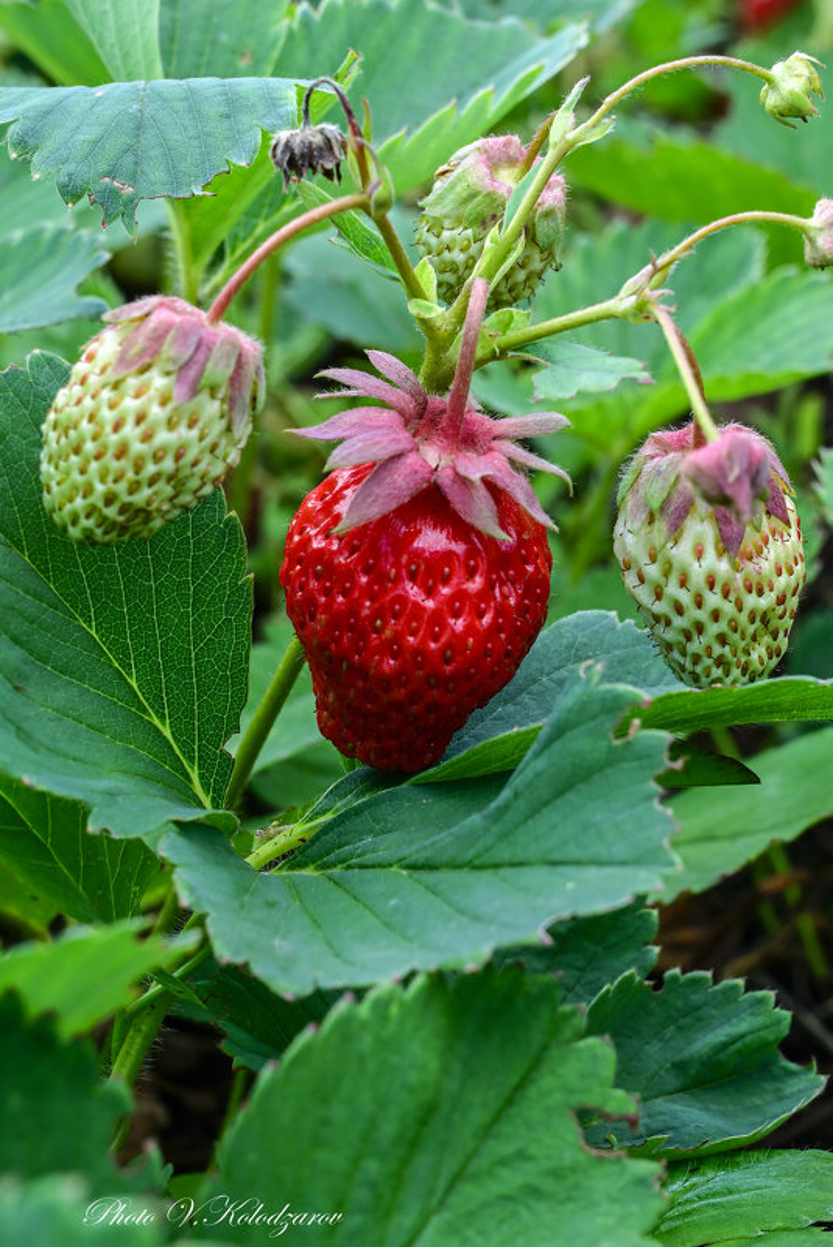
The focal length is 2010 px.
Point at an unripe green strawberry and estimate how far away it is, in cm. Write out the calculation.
Location: (710, 553)
Opposite edges: (692, 425), (732, 684)
Apparent size = sqrt((732 - 692)^2 + (684 - 425)^2) = 262 px
True size ≈ 3.0 cm
Depth = focal length * true size / apparent size = 2010 * 3.0 / 262 = 23.0 cm
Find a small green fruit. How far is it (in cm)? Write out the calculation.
Location: (147, 421)
Opposite edges: (66, 530), (218, 324)
Apparent size = sqrt((218 - 66)^2 + (530 - 324)^2) = 256 px
True size ≈ 2.8 cm
Depth = focal length * true size / apparent size = 2010 * 2.8 / 256 = 22.0 cm
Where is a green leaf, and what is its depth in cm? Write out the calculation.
Location: (444, 863)
Opposite edges: (215, 937), (650, 793)
Apparent size = sqrt((650 - 215)^2 + (937 - 793)^2) = 458 px
True size ≈ 4.8 cm
Depth = focal length * true size / apparent size = 2010 * 4.8 / 458 = 21.1 cm
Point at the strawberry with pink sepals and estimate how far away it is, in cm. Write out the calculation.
Location: (416, 561)
Opposite edges: (388, 766), (477, 281)
Apparent size = sqrt((477 - 388)^2 + (766 - 281)^2) = 493 px
True size ≈ 5.6 cm
Depth = focal length * true size / apparent size = 2010 * 5.6 / 493 = 22.8 cm
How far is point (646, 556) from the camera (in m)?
0.23
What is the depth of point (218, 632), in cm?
24.3
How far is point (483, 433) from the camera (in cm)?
23.1
